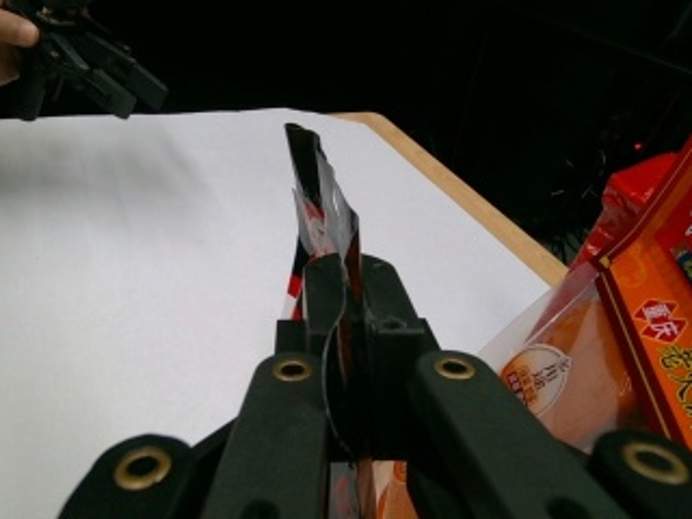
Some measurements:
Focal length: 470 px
From where the picture was taken, the point at x=435, y=165 is about 2.3 feet away.
From where the picture was taken, the point at x=520, y=234 is about 1.9 feet away.
Comparing the point at x=600, y=202 with the point at x=541, y=150, the nearer to the camera is the point at x=541, y=150.
The point at x=481, y=176 has a depth from the camera of 5.7 feet.
Looking through the camera, the point at x=610, y=124 is about 5.9 feet away.
